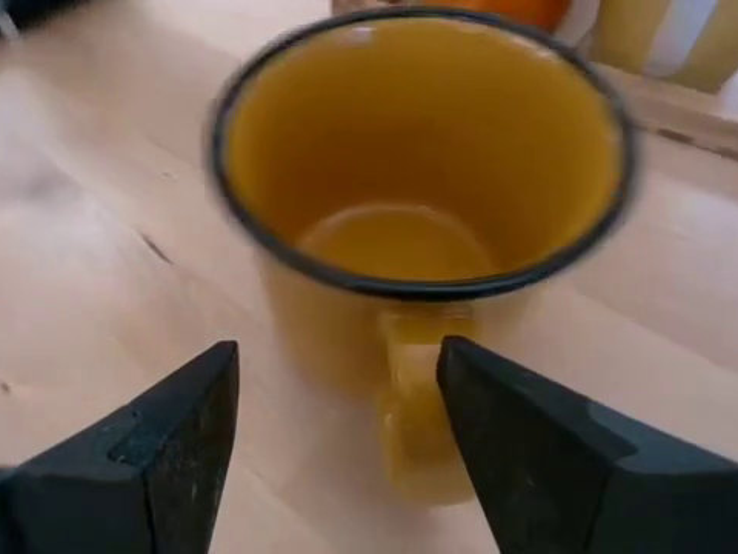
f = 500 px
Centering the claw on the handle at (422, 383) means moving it 1.6 centimeters to the right and 0.5 centimeters down.
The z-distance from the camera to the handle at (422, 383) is 11.2 centimeters.
